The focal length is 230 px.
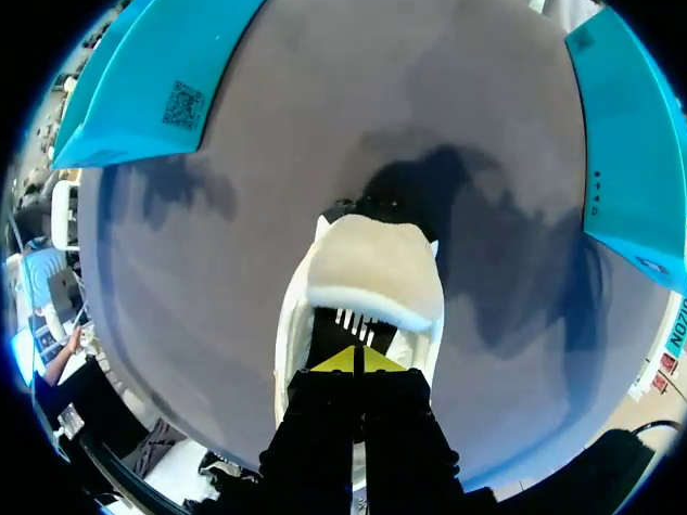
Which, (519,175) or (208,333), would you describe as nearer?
(519,175)

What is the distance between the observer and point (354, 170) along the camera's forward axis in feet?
0.554

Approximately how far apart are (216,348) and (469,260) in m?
0.290

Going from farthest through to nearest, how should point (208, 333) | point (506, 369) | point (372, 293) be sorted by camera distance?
point (208, 333) → point (506, 369) → point (372, 293)

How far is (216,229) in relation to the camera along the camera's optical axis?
0.652 feet

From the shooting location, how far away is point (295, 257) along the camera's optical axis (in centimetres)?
19.1

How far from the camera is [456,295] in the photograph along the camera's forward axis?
0.176 metres

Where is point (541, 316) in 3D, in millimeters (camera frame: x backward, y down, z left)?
(-165, 60, -203)

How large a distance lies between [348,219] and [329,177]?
0.104 meters

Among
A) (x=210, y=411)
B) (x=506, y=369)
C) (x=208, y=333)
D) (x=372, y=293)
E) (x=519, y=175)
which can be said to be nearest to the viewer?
(x=372, y=293)

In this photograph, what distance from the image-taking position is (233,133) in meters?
0.176

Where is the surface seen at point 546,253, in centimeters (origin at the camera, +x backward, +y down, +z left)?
(-15.3, -0.6, -19.1)

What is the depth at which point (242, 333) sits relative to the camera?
220 mm

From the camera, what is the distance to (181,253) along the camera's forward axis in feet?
0.700

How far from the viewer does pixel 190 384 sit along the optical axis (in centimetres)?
27.0

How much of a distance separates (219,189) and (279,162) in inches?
2.66

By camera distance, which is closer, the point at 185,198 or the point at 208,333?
the point at 185,198

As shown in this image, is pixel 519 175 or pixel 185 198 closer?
pixel 519 175

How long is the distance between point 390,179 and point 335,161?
4.5cm

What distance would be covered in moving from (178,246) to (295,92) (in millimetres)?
203

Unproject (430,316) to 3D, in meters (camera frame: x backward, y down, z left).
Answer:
(-0.065, 0.018, -0.027)

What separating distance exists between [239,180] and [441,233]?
18.1 cm

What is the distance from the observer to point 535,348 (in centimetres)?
17.2
